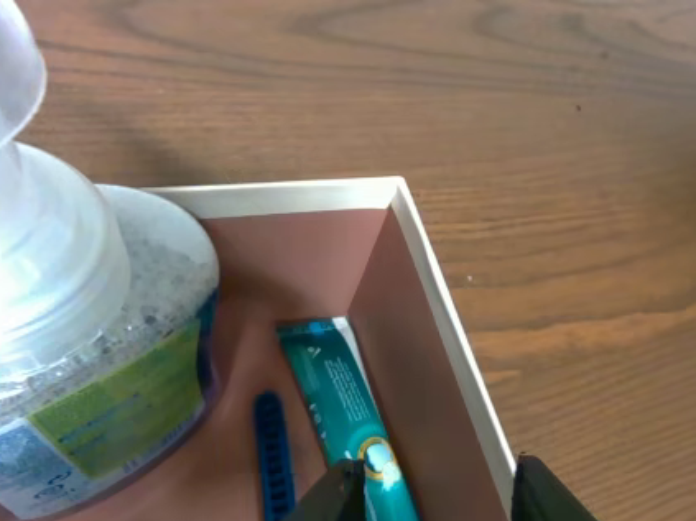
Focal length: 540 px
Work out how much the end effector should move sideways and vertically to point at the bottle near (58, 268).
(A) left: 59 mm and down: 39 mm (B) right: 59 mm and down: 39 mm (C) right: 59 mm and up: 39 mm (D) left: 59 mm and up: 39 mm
D
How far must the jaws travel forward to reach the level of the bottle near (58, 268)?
9 mm
